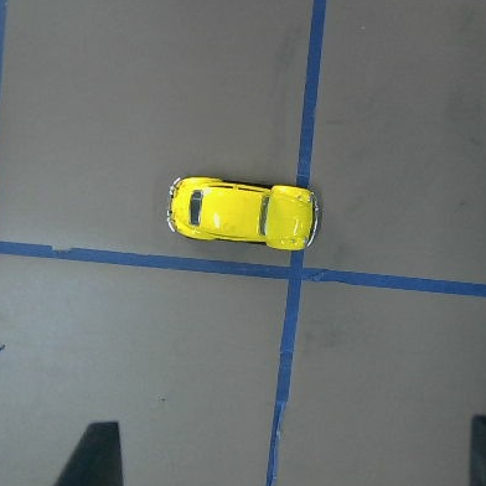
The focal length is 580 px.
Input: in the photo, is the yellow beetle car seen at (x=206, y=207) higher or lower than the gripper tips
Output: higher
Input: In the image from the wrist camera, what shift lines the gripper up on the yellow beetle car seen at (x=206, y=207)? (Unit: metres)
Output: 0.043 left, 0.041 up
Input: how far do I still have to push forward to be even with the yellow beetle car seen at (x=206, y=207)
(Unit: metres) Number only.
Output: 0.255
